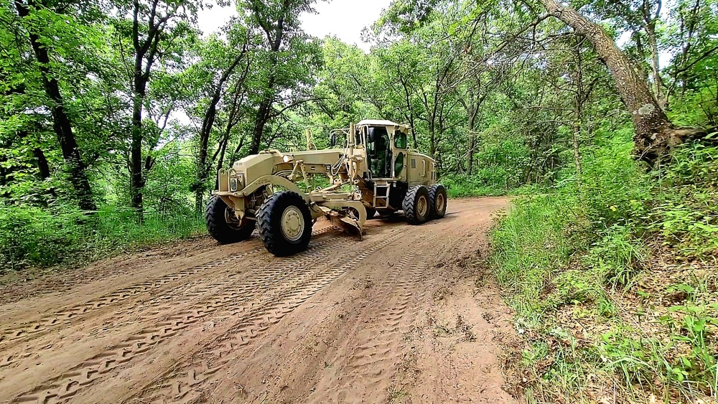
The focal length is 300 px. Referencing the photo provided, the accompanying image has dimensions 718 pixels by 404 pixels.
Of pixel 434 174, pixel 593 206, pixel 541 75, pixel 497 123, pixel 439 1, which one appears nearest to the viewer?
pixel 593 206

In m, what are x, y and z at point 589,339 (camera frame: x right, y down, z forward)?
(1.50, 0.90, 1.97)

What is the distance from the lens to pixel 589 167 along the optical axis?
3.85m

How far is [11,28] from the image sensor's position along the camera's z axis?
491cm

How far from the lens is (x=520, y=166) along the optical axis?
56.4 feet

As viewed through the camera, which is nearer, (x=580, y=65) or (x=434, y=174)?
(x=580, y=65)

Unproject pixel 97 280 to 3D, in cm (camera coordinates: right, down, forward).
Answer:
(-311, 94, 360)

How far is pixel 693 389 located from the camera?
1.43 metres

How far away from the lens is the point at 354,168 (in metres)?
6.85

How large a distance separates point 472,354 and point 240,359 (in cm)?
168

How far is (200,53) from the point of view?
31.6 ft

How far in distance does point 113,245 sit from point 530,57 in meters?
7.77

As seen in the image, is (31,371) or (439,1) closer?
(31,371)

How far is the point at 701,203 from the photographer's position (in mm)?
2527

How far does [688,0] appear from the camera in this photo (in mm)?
5711

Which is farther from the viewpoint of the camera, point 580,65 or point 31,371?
point 580,65

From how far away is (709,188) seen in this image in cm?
263

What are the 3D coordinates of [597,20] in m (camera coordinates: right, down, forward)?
(5.27, -4.02, 6.71)

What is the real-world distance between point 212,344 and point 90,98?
7227 mm

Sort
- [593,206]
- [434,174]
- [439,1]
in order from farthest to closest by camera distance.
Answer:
[434,174] → [439,1] → [593,206]

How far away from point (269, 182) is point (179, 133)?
7.48 meters

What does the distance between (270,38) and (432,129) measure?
32.4 ft

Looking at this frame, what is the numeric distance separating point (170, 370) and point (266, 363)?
0.63m
